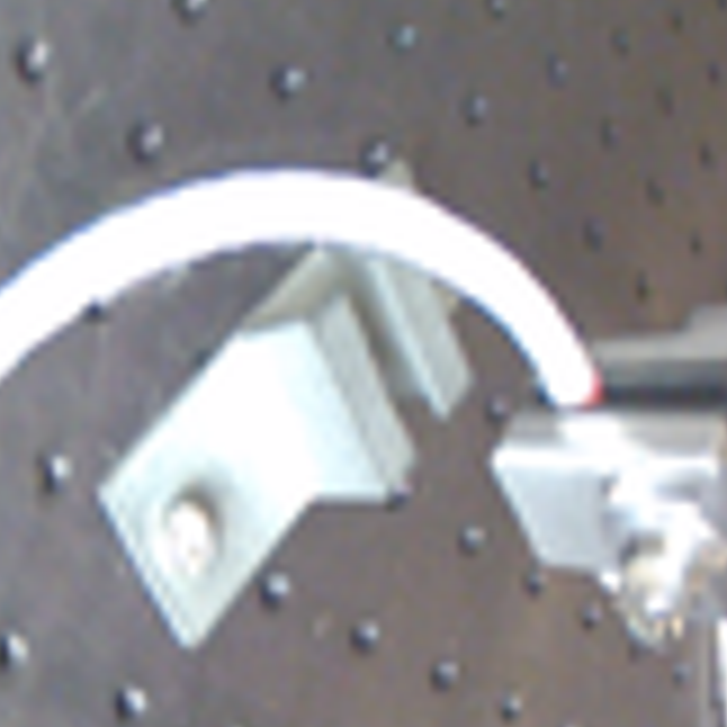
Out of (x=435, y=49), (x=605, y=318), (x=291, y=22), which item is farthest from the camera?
(x=605, y=318)

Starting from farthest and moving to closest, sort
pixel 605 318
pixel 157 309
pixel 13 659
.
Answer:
pixel 605 318
pixel 157 309
pixel 13 659

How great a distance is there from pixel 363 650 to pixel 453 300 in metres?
0.06

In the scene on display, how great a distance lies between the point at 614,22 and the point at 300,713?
177 millimetres

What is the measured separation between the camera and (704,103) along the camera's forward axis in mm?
299

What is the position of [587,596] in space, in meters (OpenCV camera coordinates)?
(0.061, 0.047, 0.247)

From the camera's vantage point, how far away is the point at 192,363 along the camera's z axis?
0.18 m

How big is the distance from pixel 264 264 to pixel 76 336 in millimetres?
42

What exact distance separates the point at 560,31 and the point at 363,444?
129mm

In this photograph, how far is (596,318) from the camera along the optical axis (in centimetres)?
25.4

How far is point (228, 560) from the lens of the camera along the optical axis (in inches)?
6.91

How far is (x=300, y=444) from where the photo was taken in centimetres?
18.0

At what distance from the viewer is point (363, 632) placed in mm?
201

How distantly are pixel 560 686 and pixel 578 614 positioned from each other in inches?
0.61

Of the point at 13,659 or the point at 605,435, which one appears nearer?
the point at 605,435

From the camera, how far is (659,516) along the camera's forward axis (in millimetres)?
113

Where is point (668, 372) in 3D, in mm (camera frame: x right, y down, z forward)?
(44, 1, 131)

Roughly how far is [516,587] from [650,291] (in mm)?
87

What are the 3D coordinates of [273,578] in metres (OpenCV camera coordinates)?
(-0.018, 0.032, 0.187)

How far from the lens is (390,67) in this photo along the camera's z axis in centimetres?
21.1

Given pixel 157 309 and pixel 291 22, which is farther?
pixel 291 22

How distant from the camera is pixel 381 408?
16.7 cm
